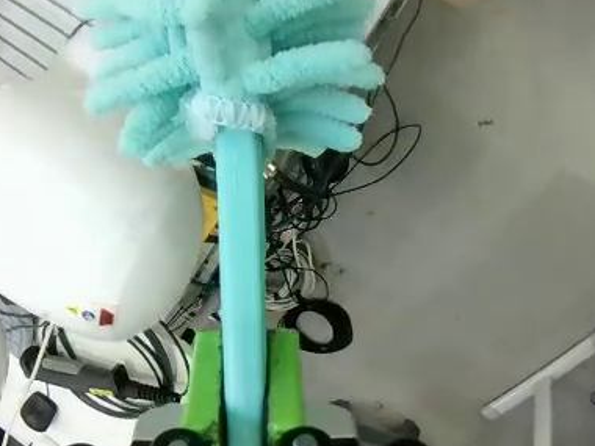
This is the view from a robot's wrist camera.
Question: How far apart are the spot at pixel x=412, y=241 and the spot at pixel x=470, y=354 in real space, point to point, in feet? Just the number.
Answer: 1.4

Question: camera to the spot at pixel x=382, y=94 distance pls
In feet, please. Just the number.
Answer: 4.3

Question: Say how far the spot at pixel x=382, y=94 is from the spot at pixel x=553, y=235. In feet, please. Just the number.
Answer: 1.8

Question: Is it the spot at pixel x=60, y=0 or the spot at pixel x=475, y=288 that's closer to the camera?
Answer: spot at pixel x=60, y=0

Question: How far is the spot at pixel x=553, y=235 from me, looking through this camera, in feet? Just the number.
Answer: 4.4

Question: Estimate how far from the lens the spot at pixel x=412, y=241 is. In feet, please. Just the number.
Answer: 4.9

Question: At what distance from the camera does the spot at pixel x=360, y=196 appear, in feet? Just the number.
Answer: 4.8

Question: Where along the depth axis is the spot at pixel x=470, y=354, counting from the camera, in feet? Just the number.
Answer: 5.3

